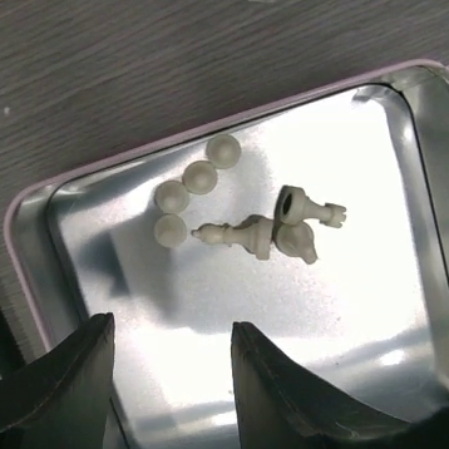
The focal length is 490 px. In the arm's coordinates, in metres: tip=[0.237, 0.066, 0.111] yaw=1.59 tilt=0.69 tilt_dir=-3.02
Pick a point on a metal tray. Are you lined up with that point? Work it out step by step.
Metal tray: at (401, 316)
Spot straight below the gripper: (191, 272)
Error right in the picture ≈ 0.106 m
Error up in the picture ≈ -0.020 m
Picture right, in the arm's axes = (cos(yaw), sin(yaw)) = (cos(1.59), sin(1.59)) = (-0.019, 1.000)
Picture up, in the arm's axes = (-sin(yaw), cos(yaw)) = (-1.000, -0.019)
Move = error right × picture right + error up × picture up = 0.106 × (-0.019, 1.000) + (-0.020) × (-1.000, -0.019) = (0.018, 0.106) m
Goal = tip + move = (0.237, 0.066) + (0.018, 0.106) = (0.255, 0.172) m
Distance to move = √(0.018² + 0.106²) = 0.108 m
Lined up (within 0.02 m)? 0.108 ≥ 0.02, so no
